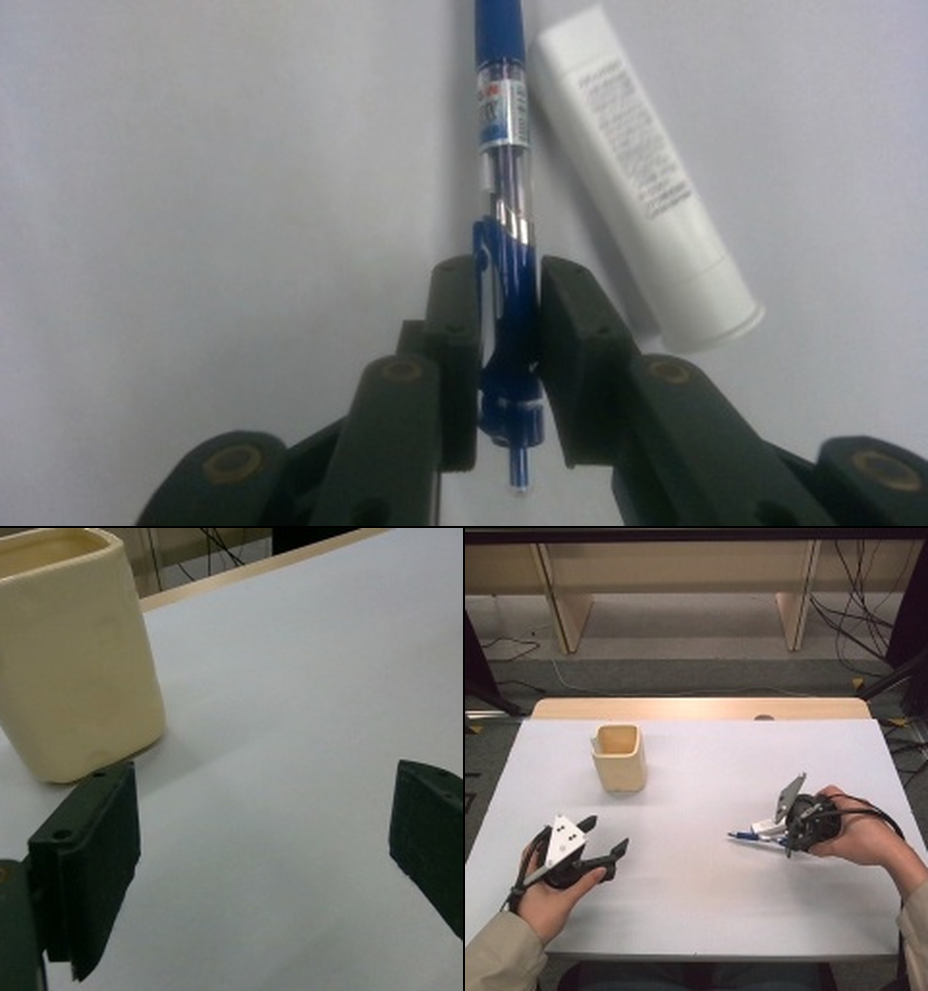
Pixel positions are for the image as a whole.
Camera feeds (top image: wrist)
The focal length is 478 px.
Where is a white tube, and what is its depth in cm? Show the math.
Position in the image: (644, 187)
Opposite edges: (597, 206), (681, 161)
Apparent span = √((681 - 597)² + (206 - 161)²) = 95 px
Real span ≈ 2.3 cm
Depth = focal length × real span / apparent span = 478 × 2.3 / 95 = 11.6 cm
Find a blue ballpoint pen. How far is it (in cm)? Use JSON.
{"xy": [504, 198], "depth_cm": 9.1}
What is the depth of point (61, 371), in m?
0.12
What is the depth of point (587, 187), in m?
0.13
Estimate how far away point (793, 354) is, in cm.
14.7
